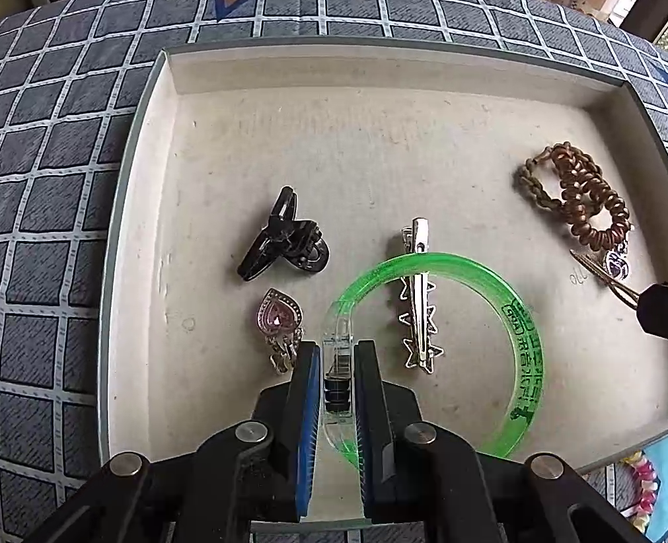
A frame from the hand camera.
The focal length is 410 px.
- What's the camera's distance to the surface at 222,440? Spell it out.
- eight centimetres
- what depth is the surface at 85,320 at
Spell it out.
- sixteen centimetres
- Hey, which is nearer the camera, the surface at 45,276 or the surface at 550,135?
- the surface at 45,276
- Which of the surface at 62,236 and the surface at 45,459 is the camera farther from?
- the surface at 62,236
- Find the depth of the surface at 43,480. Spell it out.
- thirteen centimetres
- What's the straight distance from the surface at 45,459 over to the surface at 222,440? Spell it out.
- thirteen centimetres
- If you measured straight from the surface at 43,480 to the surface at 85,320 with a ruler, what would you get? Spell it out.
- eight centimetres
